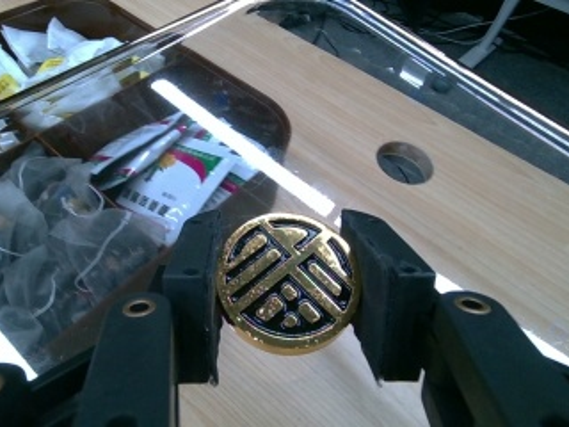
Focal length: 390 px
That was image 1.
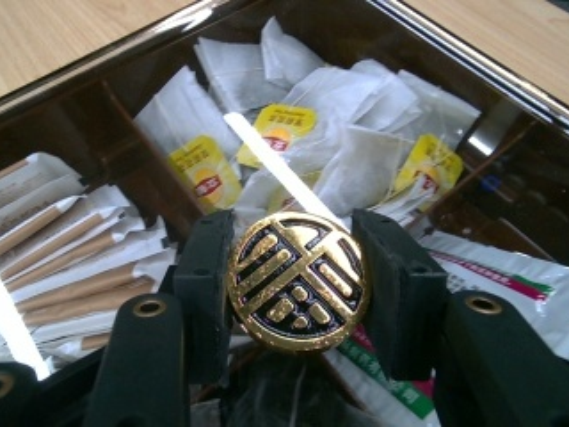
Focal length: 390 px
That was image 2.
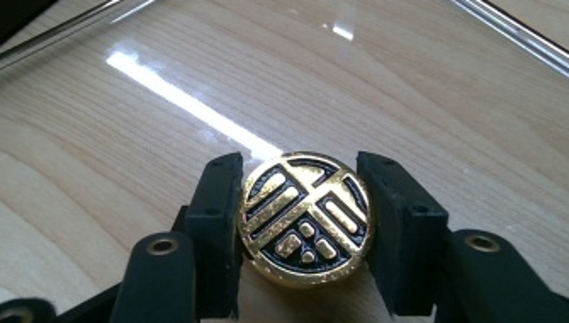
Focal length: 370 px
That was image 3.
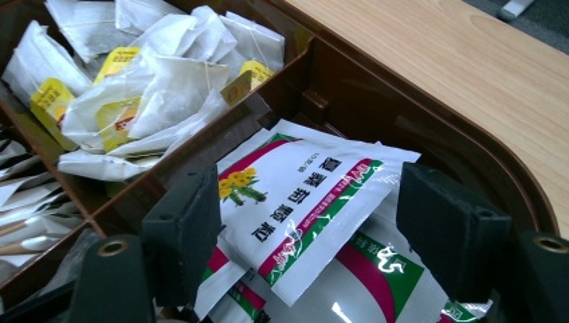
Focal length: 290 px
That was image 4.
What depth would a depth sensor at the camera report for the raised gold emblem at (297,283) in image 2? 8 centimeters from the camera.
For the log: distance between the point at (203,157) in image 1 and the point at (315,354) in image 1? Roughly 14 centimeters in a straight line.
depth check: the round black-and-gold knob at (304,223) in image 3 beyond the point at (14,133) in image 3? No
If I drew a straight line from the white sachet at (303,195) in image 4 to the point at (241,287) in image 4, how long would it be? Best guess: 4 centimeters.
